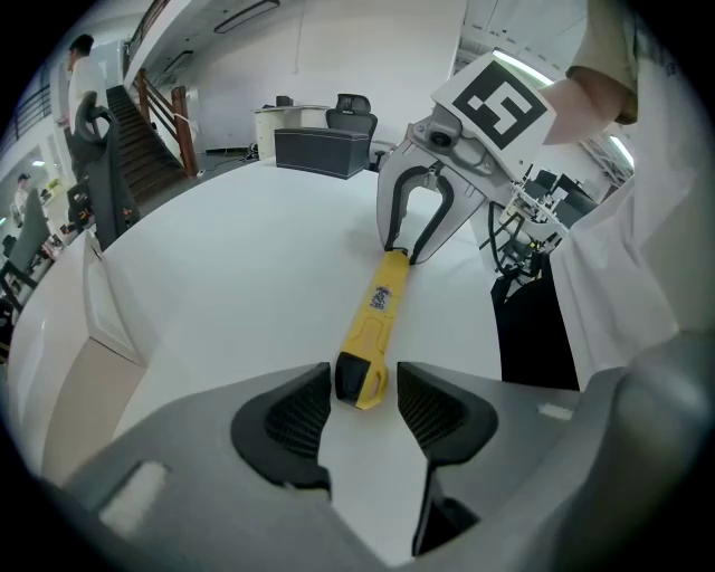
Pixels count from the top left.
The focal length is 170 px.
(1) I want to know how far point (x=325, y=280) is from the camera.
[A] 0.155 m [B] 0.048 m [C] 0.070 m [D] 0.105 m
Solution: A
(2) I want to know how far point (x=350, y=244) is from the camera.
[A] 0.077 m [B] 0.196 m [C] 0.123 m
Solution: B
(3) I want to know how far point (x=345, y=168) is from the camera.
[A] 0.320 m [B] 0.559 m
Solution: A
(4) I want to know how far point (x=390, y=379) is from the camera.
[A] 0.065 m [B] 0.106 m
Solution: B
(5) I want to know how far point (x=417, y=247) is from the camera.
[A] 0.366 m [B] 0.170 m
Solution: B
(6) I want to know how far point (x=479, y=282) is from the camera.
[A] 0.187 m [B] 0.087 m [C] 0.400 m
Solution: A
